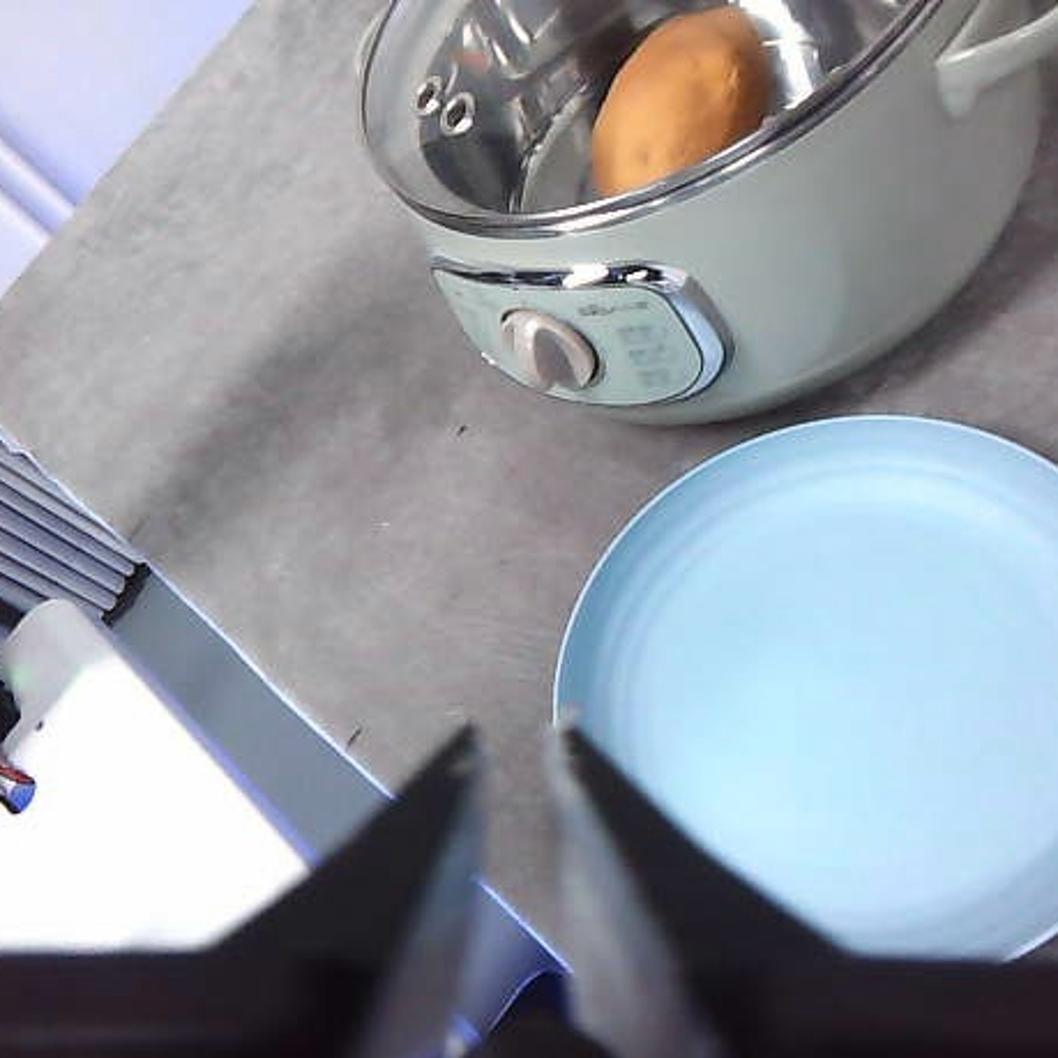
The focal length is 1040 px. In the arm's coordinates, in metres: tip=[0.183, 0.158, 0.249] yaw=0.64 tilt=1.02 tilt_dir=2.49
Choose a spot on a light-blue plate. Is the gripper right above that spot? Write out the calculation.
Light-blue plate: pixel (877, 651)
Spot straight below the gripper: (834, 1045)
Gap right in the image ≈ 0.036 m
Gap up in the image ≈ 0.122 m
Image right, in the arm's axes = (cos(yaw), sin(yaw)) = (cos(0.64), sin(0.64)) = (0.802, 0.597)
Image up, in the arm's axes = (-sin(yaw), cos(yaw)) = (-0.597, 0.802)
Move = gap right × image right + gap up × image up = 0.036 × (0.802, 0.597) + 0.122 × (-0.597, 0.802) = (-0.044, 0.119) m
Goal = tip + move = (0.183, 0.158) + (-0.044, 0.119) = (0.139, 0.277) m
Length of the move = √((-0.044)² + 0.119²) = 0.127 m
Lined up (within 0.02 m)? 0.127 ≥ 0.02, so no
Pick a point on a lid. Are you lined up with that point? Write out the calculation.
Lid: pixel (482, 91)
Spot straight below the gripper: (834, 1045)
Gap right in the image ≈ -0.060 m
Gap up in the image ≈ 0.324 m
Image right, in the arm's axes = (cos(yaw), sin(yaw)) = (cos(0.64), sin(0.64)) = (0.802, 0.597)
Image up, in the arm's axes = (-sin(yaw), cos(yaw)) = (-0.597, 0.802)
Move = gap right × image right + gap up × image up = -0.060 × (0.802, 0.597) + 0.324 × (-0.597, 0.802) = (-0.242, 0.224) m
Goal = tip + move = (0.183, 0.158) + (-0.242, 0.224) = (-0.059, 0.382) m
Length of the move = √((-0.242)² + 0.224²) = 0.330 m
Lined up (within 0.02 m)? 0.330 ≥ 0.02, so no
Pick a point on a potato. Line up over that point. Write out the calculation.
Potato: pixel (692, 91)
Spot straight below the gripper: (834, 1045)
Gap right in the image ≈ 0.017 m, after correcting for the viewing angle (in raw pixels, the point is left of the landing spot)
Gap up in the image ≈ 0.307 m
Image right, in the arm's axes = (cos(yaw), sin(yaw)) = (cos(0.64), sin(0.64)) = (0.802, 0.597)
Image up, in the arm's axes = (-sin(yaw), cos(yaw)) = (-0.597, 0.802)
Move = gap right × image right + gap up × image up = 0.017 × (0.802, 0.597) + 0.307 × (-0.597, 0.802) = (-0.170, 0.256) m
Goal = tip + move = (0.183, 0.158) + (-0.170, 0.256) = (0.013, 0.414) m
Length of the move = √((-0.170)² + 0.256²) = 0.307 m
Lined up before the move (within 0.02 m)? 0.307 ≥ 0.02, so no
